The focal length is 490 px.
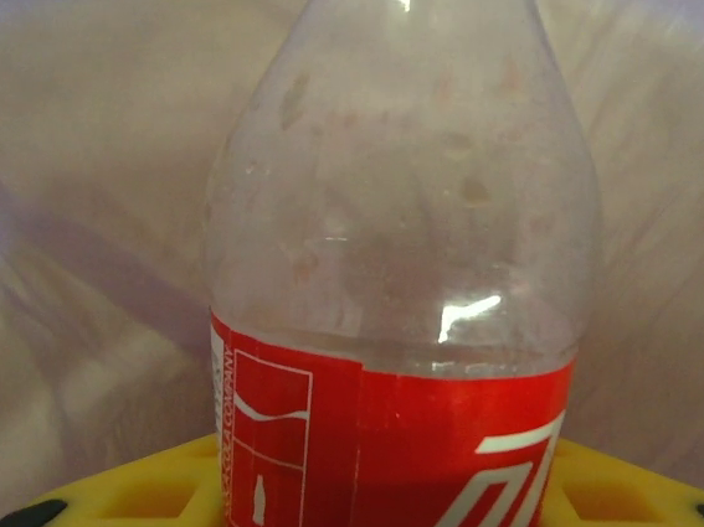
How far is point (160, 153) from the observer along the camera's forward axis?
0.525ft

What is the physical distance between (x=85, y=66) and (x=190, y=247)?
8.4 centimetres

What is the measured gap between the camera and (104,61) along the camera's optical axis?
13.0 cm

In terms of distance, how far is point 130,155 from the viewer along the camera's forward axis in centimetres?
15.5

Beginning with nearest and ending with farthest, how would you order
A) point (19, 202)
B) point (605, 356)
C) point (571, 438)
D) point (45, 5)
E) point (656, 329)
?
1. point (45, 5)
2. point (19, 202)
3. point (656, 329)
4. point (605, 356)
5. point (571, 438)

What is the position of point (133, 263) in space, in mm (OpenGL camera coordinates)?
(-82, 0, -185)

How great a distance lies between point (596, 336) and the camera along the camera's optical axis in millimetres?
198

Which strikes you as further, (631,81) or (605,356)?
(605,356)

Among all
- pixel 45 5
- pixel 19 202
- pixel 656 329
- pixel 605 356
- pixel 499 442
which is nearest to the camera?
pixel 499 442

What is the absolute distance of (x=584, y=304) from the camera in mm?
192

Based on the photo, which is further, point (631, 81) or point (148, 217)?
point (148, 217)

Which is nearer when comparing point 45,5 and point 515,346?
point 515,346

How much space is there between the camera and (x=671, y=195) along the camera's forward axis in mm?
137

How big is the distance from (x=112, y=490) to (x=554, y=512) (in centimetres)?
6.0

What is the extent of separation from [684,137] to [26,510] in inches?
6.28

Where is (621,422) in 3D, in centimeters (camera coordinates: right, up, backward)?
(11.3, -6.7, -19.8)

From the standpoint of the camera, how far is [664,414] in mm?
172

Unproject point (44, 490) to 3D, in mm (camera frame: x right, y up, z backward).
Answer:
(-110, -81, -176)

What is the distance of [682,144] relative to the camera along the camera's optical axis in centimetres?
12.8

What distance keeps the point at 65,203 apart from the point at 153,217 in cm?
3.1

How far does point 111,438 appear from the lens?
0.700ft

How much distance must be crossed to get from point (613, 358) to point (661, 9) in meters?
0.132

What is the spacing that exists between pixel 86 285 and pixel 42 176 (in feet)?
0.154
